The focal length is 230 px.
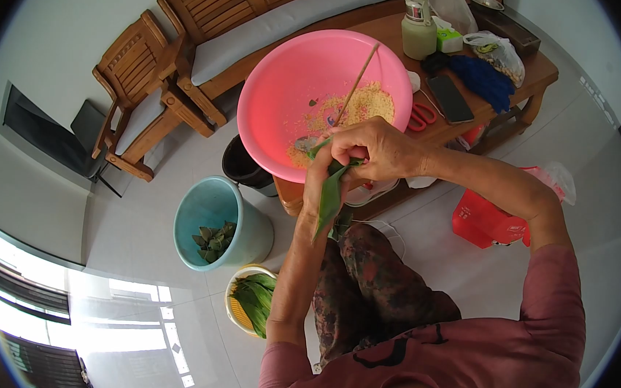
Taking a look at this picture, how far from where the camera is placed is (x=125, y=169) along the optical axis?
3.961ft

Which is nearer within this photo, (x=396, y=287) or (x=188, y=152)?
(x=396, y=287)

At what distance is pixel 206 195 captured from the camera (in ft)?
2.86

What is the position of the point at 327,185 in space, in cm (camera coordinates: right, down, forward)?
(2.1, -1.0, 27.4)

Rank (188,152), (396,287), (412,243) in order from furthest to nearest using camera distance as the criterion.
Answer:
(188,152) → (412,243) → (396,287)

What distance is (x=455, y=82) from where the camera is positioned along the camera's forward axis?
1.492 ft

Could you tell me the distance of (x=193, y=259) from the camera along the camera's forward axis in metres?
0.72

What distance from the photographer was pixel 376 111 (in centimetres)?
45.1

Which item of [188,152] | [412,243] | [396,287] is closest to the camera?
[396,287]

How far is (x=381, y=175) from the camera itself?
0.824 feet

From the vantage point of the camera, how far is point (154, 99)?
112.1 cm

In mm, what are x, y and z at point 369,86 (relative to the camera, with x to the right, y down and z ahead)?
(138, -252, 474)

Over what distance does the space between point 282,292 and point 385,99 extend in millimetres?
418

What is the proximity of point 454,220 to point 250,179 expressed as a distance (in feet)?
2.48

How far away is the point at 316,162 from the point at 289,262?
148 millimetres

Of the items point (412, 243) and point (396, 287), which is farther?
point (412, 243)

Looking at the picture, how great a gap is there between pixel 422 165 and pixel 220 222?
0.91 meters

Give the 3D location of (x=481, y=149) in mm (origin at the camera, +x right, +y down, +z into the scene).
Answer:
(720, -183, 731)

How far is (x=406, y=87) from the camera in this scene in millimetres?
354

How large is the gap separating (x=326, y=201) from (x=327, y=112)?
11.82 inches

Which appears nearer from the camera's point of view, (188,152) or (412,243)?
(412,243)

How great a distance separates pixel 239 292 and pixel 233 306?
69 millimetres

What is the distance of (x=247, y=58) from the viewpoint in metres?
1.00
